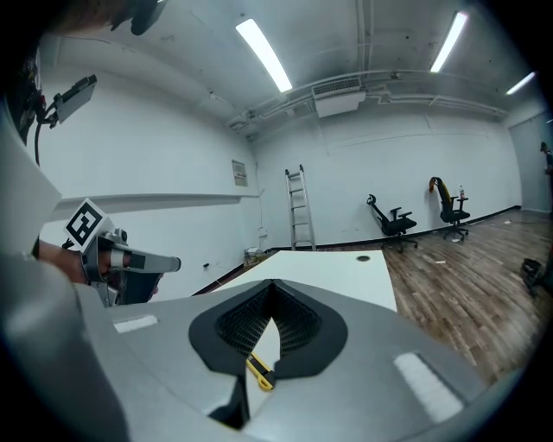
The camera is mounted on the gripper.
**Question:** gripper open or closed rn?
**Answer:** It's open, with a gap between the jaws.

**Question:** Distance from camera: which is greater, the ladder near (295, 207) or pixel (378, 268)?
**Answer:** ladder near (295, 207)

**Question:** So how far away from us is pixel (306, 124) in this picture? (in feet) Leave out the unit.
**Answer:** 8.4

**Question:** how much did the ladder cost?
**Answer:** Can't tell the ladder's price from a photo.

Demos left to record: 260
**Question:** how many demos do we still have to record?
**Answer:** 260 demos

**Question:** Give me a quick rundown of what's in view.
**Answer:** A gripper is held over a white table, with a small yellow and black tool visible between its jaws. Behind it is a white-walled room with a ladder leaning on the wall and two black office chairs on a wood-look floor. On the left, a hand holds another device with a black and white square marker on it.

